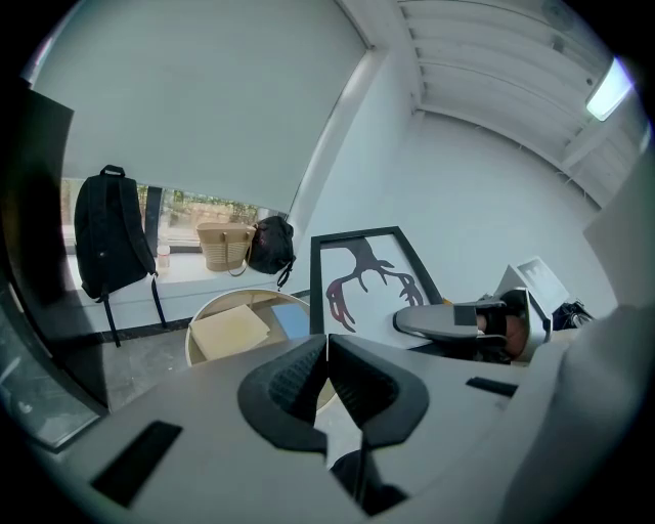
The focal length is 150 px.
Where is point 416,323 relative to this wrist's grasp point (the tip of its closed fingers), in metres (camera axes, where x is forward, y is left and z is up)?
(0.022, -0.078, -0.010)

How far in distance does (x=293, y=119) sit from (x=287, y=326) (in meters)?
1.284

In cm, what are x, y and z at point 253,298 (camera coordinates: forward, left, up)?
(70.9, 36.2, -19.5)

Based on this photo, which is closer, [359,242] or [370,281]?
[370,281]

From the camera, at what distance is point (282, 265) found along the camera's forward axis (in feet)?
3.682

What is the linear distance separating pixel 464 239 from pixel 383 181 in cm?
117.5

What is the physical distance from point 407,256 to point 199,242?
124.3cm

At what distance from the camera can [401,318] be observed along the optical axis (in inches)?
5.67

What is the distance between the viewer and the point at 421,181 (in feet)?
5.285

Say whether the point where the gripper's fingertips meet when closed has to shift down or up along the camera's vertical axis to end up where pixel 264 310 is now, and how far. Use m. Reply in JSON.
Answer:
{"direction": "down", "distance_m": 0.185}

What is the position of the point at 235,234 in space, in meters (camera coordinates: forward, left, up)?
(0.850, 0.547, 0.144)

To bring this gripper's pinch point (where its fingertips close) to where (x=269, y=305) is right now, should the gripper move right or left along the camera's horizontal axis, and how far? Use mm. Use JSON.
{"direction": "left", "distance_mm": 286}

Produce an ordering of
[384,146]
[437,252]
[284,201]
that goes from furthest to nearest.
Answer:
[437,252], [384,146], [284,201]

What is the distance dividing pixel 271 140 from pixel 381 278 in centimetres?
112.3

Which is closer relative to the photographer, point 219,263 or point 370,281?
point 370,281

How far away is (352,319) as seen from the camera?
15.7 cm

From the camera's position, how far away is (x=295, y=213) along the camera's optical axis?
1.261 metres

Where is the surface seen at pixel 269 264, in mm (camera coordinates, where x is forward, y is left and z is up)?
(1011, 386, -39)

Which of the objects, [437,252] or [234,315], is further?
[437,252]

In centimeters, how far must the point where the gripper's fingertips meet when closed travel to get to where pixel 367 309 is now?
6.6

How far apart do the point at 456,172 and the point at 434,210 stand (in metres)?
0.562

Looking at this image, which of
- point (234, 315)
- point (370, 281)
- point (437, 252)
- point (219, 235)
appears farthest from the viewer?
point (437, 252)

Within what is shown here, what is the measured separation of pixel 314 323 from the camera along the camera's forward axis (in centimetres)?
15.4

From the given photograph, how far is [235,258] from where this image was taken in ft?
2.990

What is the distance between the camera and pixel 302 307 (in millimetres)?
790

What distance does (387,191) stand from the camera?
1.837m

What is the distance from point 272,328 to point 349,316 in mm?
548
